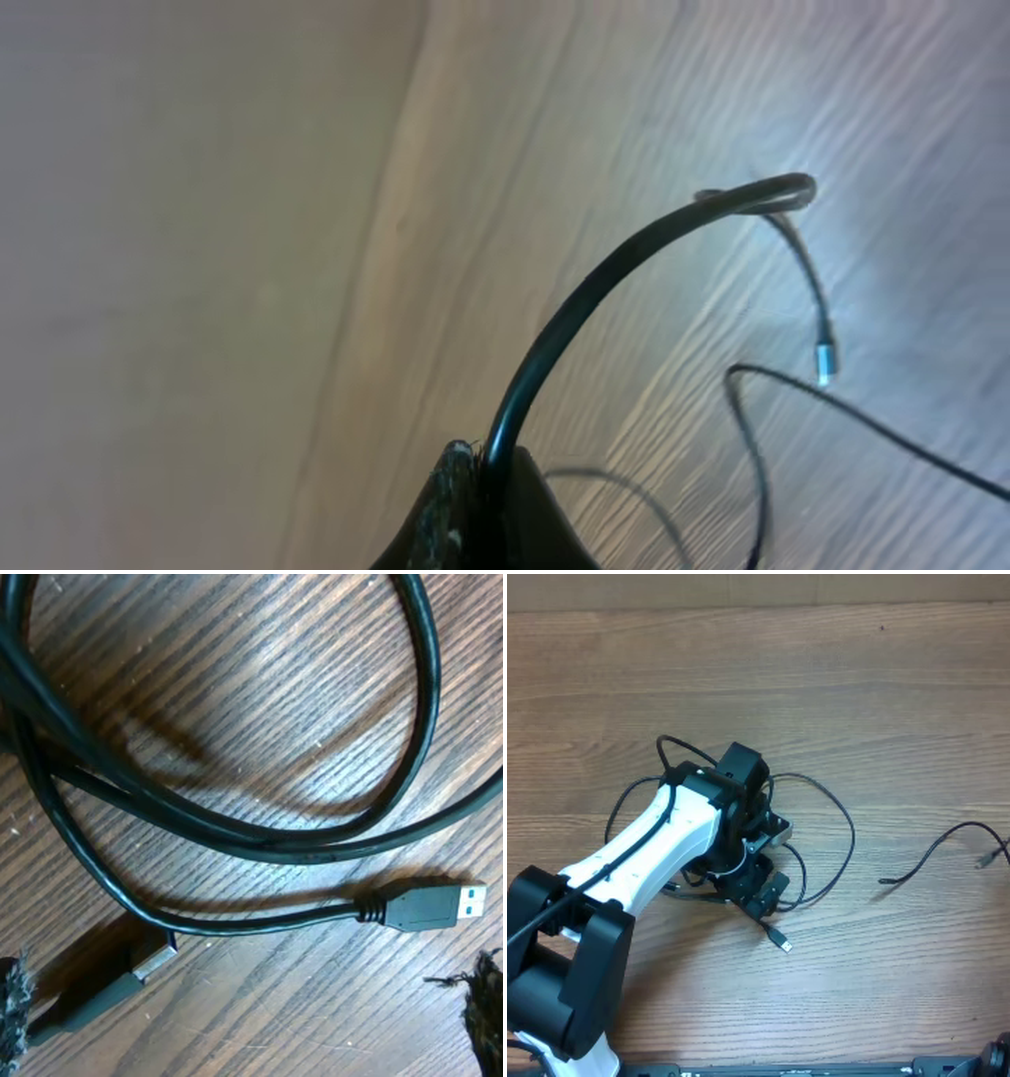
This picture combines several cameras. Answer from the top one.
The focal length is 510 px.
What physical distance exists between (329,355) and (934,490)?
637 mm

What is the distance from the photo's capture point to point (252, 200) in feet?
1.625

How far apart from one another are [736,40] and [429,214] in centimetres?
33.3

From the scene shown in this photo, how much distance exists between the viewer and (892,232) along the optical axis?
32.4 centimetres

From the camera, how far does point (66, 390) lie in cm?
46.1

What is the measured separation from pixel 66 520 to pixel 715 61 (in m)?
0.757

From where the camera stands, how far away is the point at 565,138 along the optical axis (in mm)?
452

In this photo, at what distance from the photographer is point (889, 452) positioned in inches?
13.40

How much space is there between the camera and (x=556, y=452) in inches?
19.77

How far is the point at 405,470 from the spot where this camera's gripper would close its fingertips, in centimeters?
59.9

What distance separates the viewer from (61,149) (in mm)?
365

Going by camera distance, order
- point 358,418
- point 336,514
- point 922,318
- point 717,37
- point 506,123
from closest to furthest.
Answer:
point 922,318, point 717,37, point 506,123, point 358,418, point 336,514

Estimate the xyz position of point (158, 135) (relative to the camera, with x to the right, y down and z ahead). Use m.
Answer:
(-0.273, -0.117, 0.405)

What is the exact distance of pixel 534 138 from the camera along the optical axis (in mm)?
471

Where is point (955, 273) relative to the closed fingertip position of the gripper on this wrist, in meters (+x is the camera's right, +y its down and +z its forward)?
(0.277, -0.040, 0.214)

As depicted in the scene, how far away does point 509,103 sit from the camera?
483mm

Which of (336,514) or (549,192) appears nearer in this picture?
(549,192)

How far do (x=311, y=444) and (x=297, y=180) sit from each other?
1.417ft

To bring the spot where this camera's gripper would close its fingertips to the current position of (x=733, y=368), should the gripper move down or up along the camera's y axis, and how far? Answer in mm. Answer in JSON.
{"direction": "down", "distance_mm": 31}

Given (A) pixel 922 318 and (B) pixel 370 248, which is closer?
(A) pixel 922 318

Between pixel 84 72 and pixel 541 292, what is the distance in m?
0.387

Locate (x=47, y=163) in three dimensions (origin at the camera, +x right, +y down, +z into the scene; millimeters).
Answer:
(-325, -84, 363)

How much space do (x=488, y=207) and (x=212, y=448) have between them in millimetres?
463

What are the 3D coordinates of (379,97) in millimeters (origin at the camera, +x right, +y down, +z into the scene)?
(-127, -194, 538)

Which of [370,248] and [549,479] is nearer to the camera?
[549,479]

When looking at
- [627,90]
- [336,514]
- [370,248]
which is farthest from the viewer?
[336,514]

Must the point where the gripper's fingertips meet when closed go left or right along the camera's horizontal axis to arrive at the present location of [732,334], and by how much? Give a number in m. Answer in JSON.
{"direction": "right", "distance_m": 0.178}
